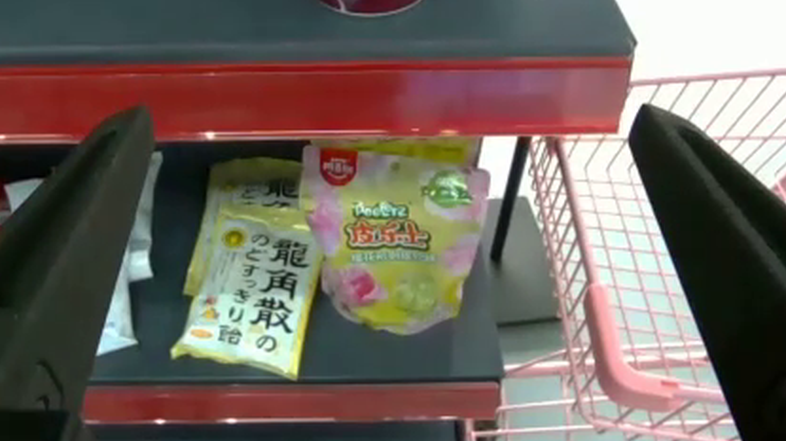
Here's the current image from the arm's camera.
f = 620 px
The yellow packet at 249,317 — how long is it?
About 17.8 centimeters, I think.

I'm about to grab the yellow packet at 249,317. How wide is it?
Somewhere near 11.7 centimeters.

Tell me the distance between the camera and the yellow packet at 249,317.
That's 64.0 centimeters.

